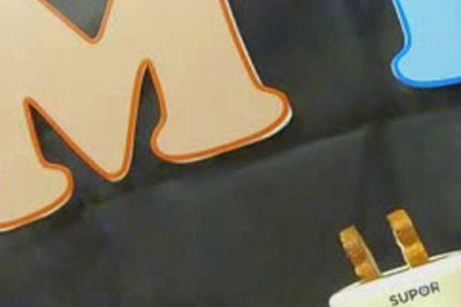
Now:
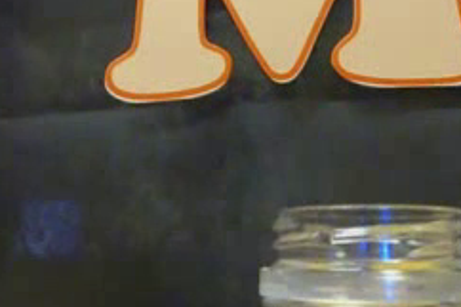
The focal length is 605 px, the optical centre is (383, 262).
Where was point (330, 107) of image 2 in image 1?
[164, 188]
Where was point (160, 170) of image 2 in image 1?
[46, 279]
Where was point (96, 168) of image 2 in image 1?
out of view
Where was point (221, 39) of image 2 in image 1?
[57, 156]
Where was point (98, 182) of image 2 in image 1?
[1, 297]
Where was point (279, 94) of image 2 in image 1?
[118, 190]
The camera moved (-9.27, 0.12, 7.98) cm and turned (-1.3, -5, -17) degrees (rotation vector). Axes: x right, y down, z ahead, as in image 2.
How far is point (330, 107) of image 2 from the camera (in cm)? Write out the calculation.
Same point in image 1: (164, 188)
Lens distortion: too large to triangulate
Depth by eye: about 53.9 cm
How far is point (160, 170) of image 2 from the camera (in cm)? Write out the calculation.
Same point in image 1: (46, 279)
Lens distortion: too large to triangulate
Depth by eye: about 54.8 cm
